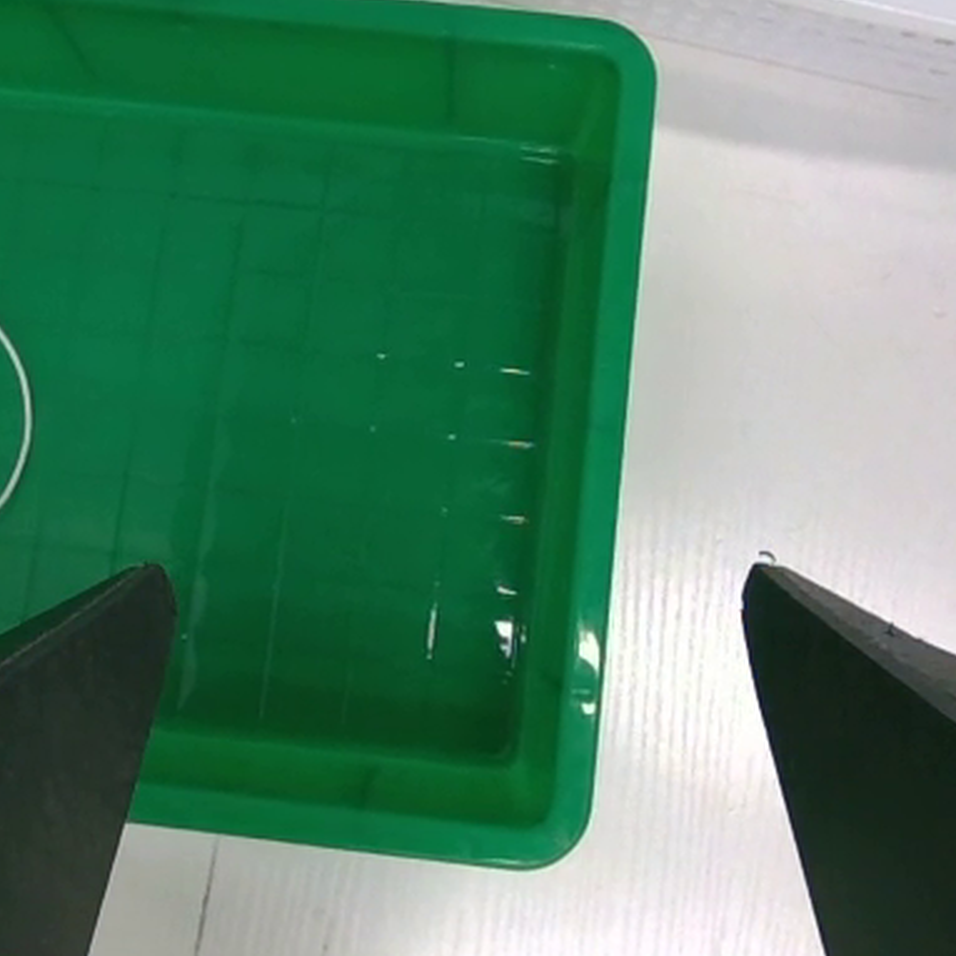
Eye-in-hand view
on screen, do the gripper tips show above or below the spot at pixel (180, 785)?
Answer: above
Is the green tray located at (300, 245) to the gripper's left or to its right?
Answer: left
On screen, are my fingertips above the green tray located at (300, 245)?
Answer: no
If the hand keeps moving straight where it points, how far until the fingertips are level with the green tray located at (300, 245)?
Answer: roughly 201 mm
